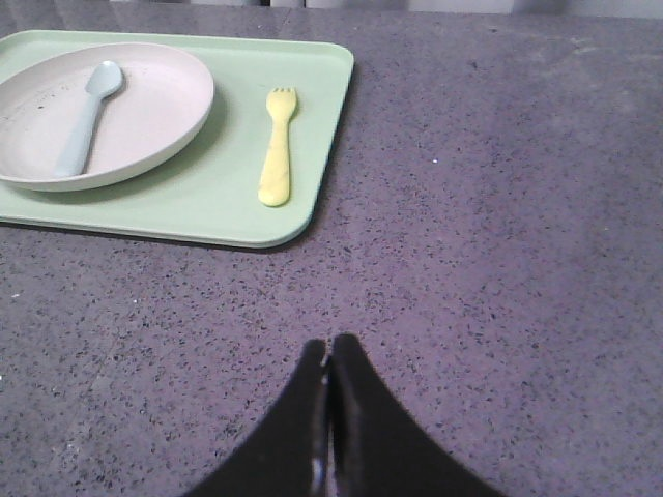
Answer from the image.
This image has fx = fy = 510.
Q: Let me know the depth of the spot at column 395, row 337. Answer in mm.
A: 291 mm
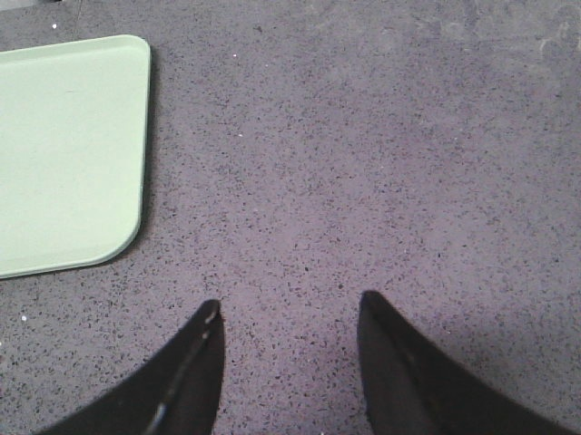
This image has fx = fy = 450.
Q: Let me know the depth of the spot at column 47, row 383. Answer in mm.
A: 290 mm
